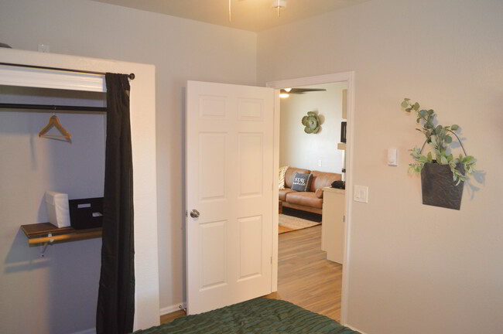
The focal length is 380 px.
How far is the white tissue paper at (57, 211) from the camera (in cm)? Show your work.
Opposite edges: (56, 191), (59, 228)
Actual size ~ 25.0 cm
Size in pixels = sqrt((59 - 56)**2 + (228 - 191)**2) = 37 px
Depth = focal length * actual size / size in pixels = 380 * 25.0 / 37 = 256.8 cm
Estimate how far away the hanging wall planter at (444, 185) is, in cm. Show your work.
Opposite edges: (435, 160), (435, 206)
Actual size ~ 29.8 cm
Size in pixels = 206 - 160 = 46 px
Depth = focal length * actual size / size in pixels = 380 * 29.8 / 46 = 246.2 cm
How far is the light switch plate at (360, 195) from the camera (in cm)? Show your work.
Opposite edges: (361, 185), (361, 202)
Actual size ~ 13.4 cm
Size in pixels = 202 - 185 = 17 px
Depth = focal length * actual size / size in pixels = 380 * 13.4 / 17 = 299.5 cm
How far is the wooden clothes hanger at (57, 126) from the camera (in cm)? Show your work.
Opposite edges: (38, 135), (71, 135)
Actual size ~ 23.1 cm
Size in pixels = 71 - 38 = 33 px
Depth = focal length * actual size / size in pixels = 380 * 23.1 / 33 = 266.0 cm
